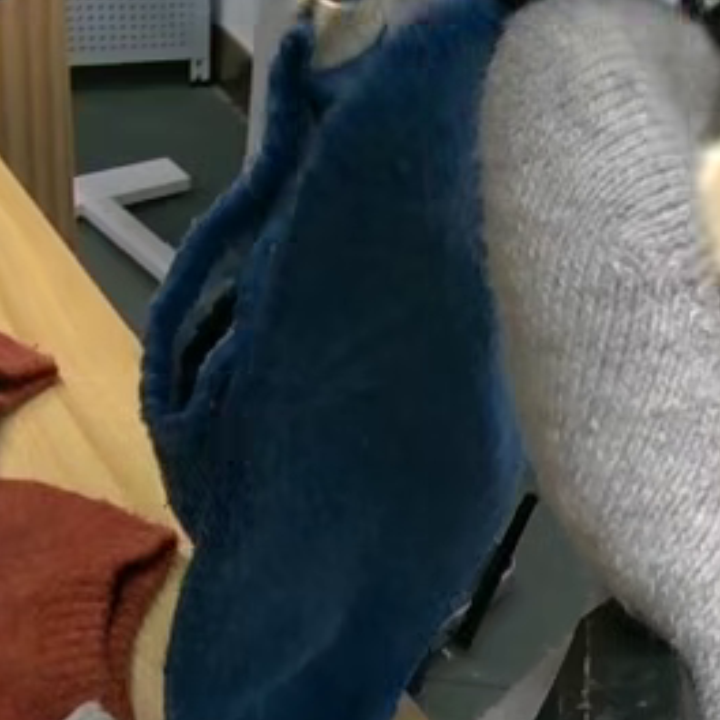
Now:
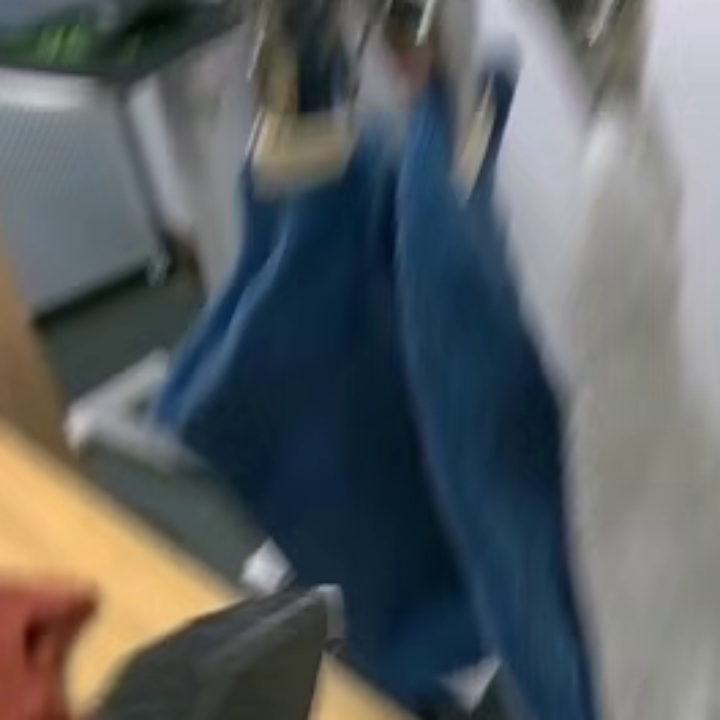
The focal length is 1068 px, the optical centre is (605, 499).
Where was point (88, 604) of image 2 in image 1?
[43, 375]
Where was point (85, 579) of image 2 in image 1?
[45, 353]
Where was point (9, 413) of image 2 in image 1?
[20, 150]
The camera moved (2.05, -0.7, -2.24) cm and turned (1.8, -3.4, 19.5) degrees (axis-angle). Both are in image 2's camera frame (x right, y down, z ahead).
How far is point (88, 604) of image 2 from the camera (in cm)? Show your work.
In image 1: (43, 375)
Lens distortion: too large to triangulate
Estimated depth ≈ 36.2 cm
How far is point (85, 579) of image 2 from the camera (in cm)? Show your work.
In image 1: (45, 353)
Lens distortion: too large to triangulate
Estimated depth ≈ 37.8 cm
